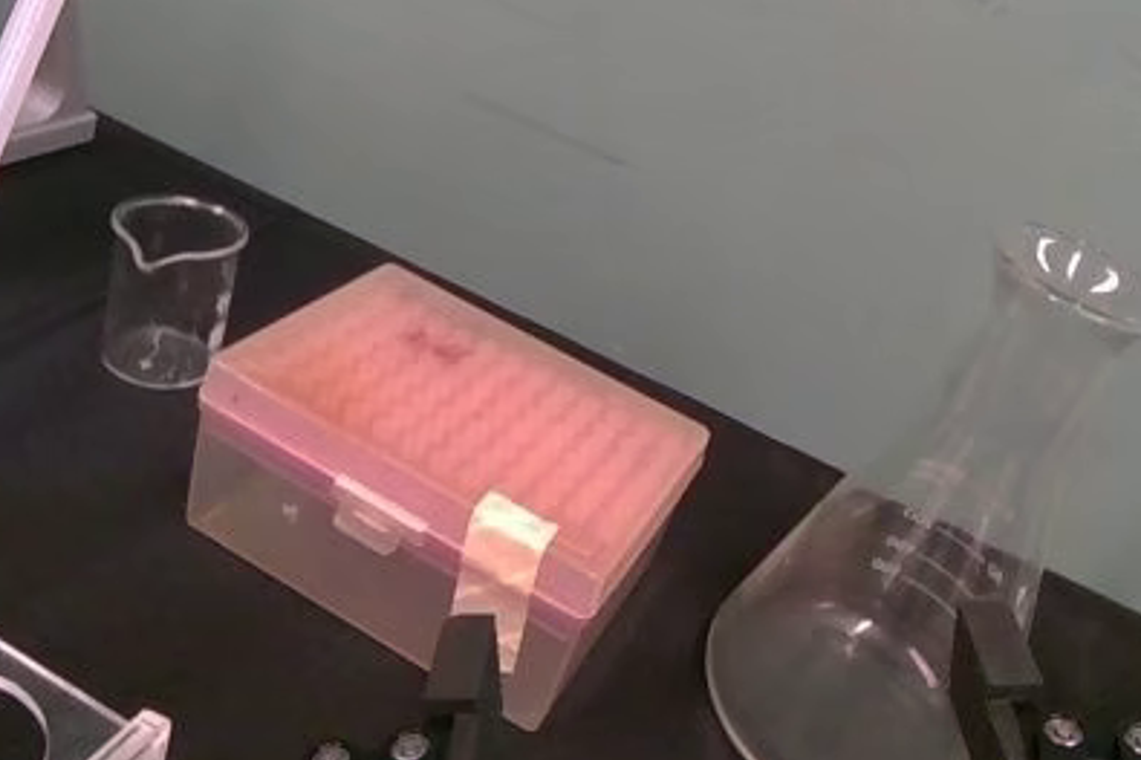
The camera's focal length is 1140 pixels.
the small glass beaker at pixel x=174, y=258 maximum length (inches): 2.4
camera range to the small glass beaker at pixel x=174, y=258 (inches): 12.9
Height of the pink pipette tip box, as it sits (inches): 2.2
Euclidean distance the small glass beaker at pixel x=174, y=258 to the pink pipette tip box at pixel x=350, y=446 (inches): 3.8
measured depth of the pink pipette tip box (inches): 10.7
